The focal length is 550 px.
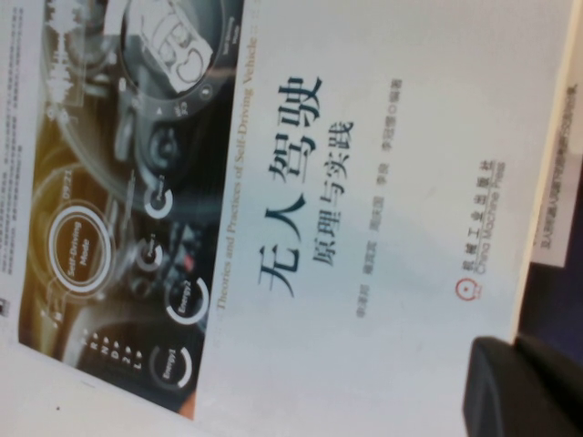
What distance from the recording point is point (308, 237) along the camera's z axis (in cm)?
18.8

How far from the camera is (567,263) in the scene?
17.4 cm

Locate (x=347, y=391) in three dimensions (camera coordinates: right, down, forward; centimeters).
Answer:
(1.9, 5.3, 18.4)

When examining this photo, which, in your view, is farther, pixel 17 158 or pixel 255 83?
pixel 17 158

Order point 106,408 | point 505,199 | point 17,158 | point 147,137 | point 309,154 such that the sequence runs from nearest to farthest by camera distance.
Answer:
1. point 505,199
2. point 309,154
3. point 147,137
4. point 17,158
5. point 106,408

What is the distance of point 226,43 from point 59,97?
96 millimetres

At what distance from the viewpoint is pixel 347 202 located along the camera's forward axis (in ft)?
0.59

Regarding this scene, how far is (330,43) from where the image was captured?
0.18 m

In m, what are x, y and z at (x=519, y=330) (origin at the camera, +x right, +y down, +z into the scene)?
(0.075, 0.032, 0.182)

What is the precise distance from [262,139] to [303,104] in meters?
0.02

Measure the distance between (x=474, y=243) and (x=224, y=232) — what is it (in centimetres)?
9.0

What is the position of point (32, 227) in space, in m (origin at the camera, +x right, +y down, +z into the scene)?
(-0.121, -0.002, 0.263)

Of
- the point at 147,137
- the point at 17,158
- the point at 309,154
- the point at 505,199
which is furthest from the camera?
the point at 17,158

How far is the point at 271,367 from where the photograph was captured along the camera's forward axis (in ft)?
0.65

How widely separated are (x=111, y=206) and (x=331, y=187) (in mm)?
104

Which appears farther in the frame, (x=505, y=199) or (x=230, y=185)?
(x=230, y=185)

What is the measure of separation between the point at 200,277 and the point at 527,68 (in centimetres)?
13.1

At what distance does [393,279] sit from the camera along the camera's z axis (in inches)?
6.83

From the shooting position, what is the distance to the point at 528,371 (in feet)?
0.32

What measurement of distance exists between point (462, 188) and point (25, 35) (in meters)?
0.22

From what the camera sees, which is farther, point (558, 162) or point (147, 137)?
point (147, 137)

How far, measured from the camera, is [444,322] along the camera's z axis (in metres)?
0.17

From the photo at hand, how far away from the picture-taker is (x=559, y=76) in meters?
0.15
